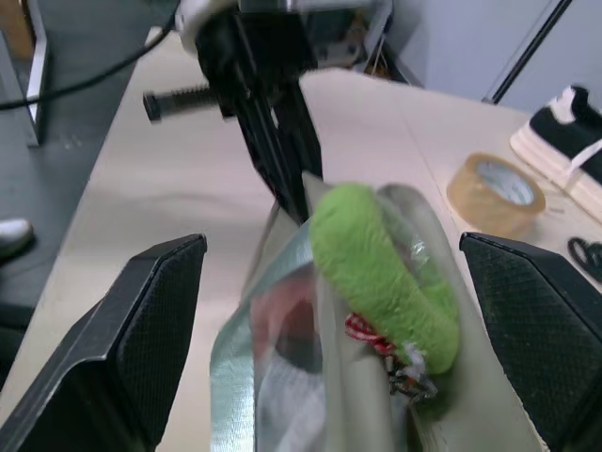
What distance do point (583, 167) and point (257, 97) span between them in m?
0.525

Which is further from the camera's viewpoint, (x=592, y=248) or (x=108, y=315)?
(x=592, y=248)

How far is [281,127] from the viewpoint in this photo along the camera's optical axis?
199 millimetres

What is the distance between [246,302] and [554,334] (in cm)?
15.5

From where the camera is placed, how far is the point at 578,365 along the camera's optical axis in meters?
0.062

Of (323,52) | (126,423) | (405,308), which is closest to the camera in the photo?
(126,423)

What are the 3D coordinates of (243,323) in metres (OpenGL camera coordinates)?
(-0.029, -0.054, -0.203)

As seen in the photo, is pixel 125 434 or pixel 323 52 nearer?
pixel 125 434

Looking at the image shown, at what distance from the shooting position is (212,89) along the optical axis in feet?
0.662

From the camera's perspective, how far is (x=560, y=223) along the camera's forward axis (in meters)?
0.482

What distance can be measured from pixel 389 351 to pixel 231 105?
147 millimetres

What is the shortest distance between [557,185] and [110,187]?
1.897ft

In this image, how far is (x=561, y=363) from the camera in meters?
0.066

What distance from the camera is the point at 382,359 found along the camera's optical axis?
0.372 ft

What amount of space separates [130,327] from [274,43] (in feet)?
0.508

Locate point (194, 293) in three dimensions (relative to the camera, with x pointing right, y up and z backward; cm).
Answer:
(-2.5, -1.7, -9.1)

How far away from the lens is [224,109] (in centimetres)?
20.9

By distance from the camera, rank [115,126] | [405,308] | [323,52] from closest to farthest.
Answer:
[405,308] → [323,52] → [115,126]

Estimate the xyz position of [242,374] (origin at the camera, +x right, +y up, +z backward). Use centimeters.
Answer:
(-2.9, -8.1, -20.2)

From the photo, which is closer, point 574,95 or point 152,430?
point 152,430

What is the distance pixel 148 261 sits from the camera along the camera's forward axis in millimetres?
76

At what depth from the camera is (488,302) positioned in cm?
9.2
